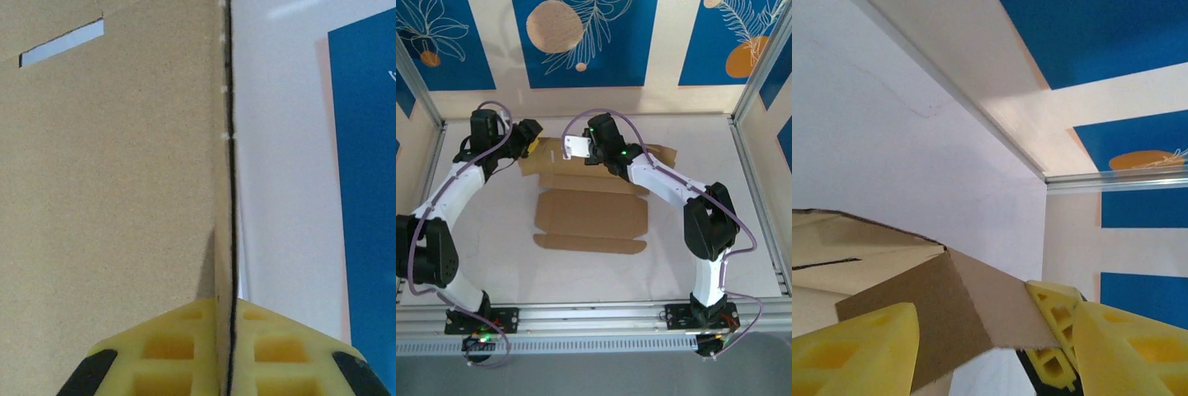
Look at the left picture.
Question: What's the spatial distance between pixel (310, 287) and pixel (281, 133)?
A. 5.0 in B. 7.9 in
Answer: B.

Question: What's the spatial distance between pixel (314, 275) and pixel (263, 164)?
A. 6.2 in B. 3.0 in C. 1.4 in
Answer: A.

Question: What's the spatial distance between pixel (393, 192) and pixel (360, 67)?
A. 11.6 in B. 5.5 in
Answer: B.

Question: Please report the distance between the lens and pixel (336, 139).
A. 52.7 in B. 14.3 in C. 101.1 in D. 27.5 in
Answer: B.

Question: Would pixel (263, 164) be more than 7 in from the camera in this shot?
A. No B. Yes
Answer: B.

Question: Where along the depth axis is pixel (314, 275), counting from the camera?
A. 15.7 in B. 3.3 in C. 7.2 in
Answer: A.

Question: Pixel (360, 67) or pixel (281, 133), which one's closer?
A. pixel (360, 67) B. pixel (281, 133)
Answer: A.

